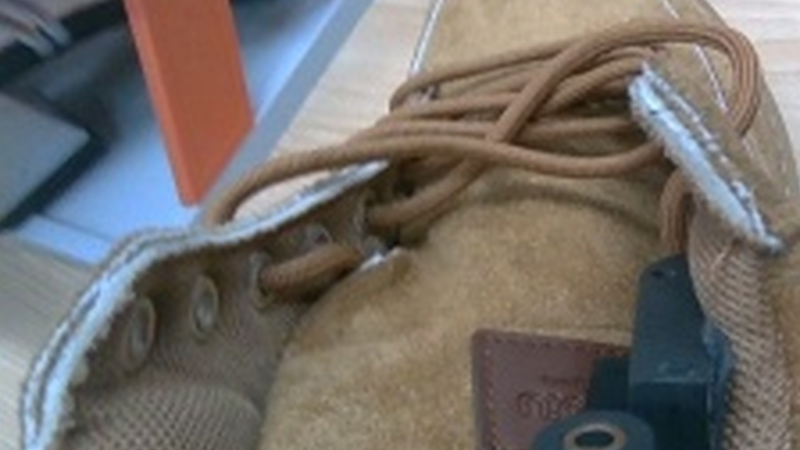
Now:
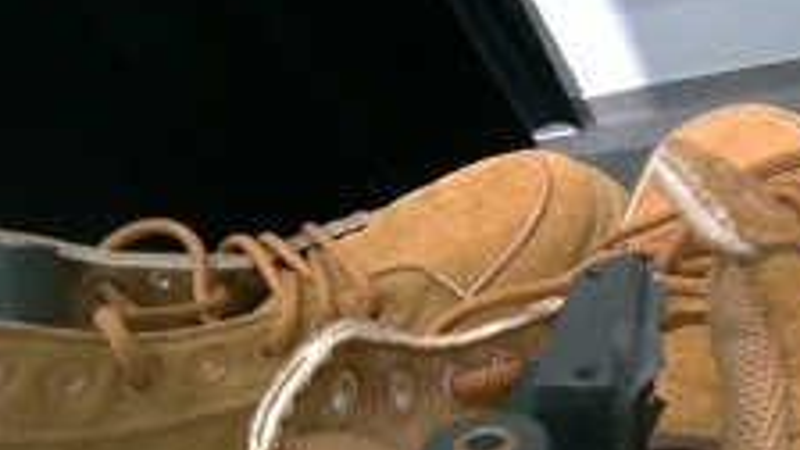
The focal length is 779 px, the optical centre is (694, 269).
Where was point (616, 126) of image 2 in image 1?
out of view
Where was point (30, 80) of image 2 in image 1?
out of view
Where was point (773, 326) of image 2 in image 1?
moved
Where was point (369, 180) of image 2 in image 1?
out of view
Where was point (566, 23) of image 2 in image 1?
out of view
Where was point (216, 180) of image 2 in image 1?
out of view
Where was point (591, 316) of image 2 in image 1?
on the gripper
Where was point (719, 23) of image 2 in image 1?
out of view
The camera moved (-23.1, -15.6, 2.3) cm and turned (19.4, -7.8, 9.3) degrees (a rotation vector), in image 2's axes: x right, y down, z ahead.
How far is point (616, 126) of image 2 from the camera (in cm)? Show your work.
In image 1: out of view, so can't triangulate
Depth by eye ~ 193.1 cm
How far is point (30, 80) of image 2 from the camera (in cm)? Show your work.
In image 1: out of view, so can't triangulate
Depth by eye ~ 101.8 cm
